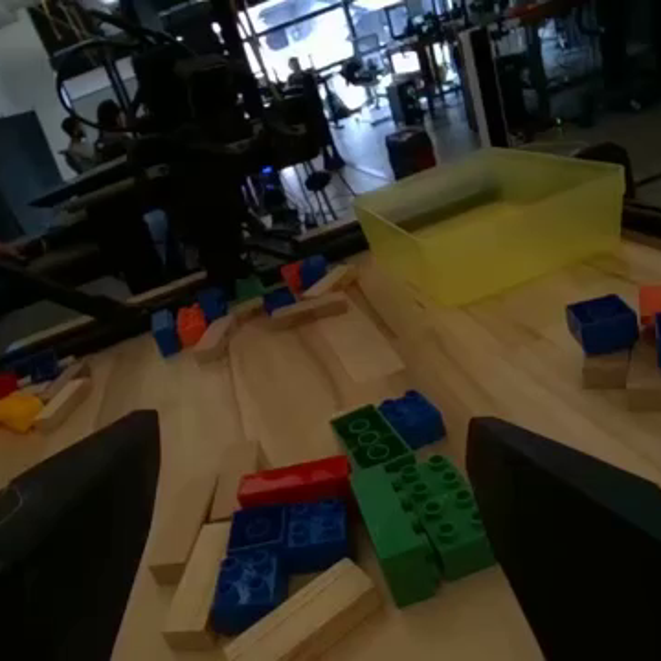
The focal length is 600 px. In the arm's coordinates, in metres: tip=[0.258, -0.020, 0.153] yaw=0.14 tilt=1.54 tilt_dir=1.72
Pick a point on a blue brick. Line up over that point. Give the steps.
Blue brick: at (603, 320)
Spot straight below the gripper: below the picture
Gap right in the picture ~ 0.157 m
Gap up in the picture ~ 0.242 m
Picture right, in the arm's axes = (cos(yaw), sin(yaw)) = (cos(0.14), sin(0.14)) = (0.990, 0.140)
Picture up, in the arm's axes = (-sin(yaw), cos(yaw)) = (-0.140, 0.990)
Move = gap right * picture right + gap up * picture up = 0.157 * (0.990, 0.140) + 0.242 * (-0.140, 0.990) = (0.122, 0.262) m
Target = tip + move = (0.258, -0.020) + (0.122, 0.262) = (0.380, 0.242) m
Distance to move = sqrt(0.122**2 + 0.262**2) = 0.289 m
Lined up before the move (within 0.02 m)? 0.289 >= 0.02, so no
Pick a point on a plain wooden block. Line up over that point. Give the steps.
Plain wooden block: at (175, 535)
Spot straight below the gripper: below the picture
Gap right in the picture ~ -0.123 m
Gap up in the picture ~ 0.187 m
Picture right, in the arm's axes = (cos(yaw), sin(yaw)) = (cos(0.14), sin(0.14)) = (0.990, 0.140)
Picture up, in the arm's axes = (-sin(yaw), cos(yaw)) = (-0.140, 0.990)
Move = gap right * picture right + gap up * picture up = -0.123 * (0.990, 0.140) + 0.187 * (-0.140, 0.990) = (-0.148, 0.168) m
Target = tip + move = (0.258, -0.020) + (-0.148, 0.168) = (0.110, 0.148) m
Distance to move = sqrt((-0.148)**2 + 0.168**2) = 0.224 m
Lined up before the move (within 0.02 m)? 0.224 >= 0.02, so no
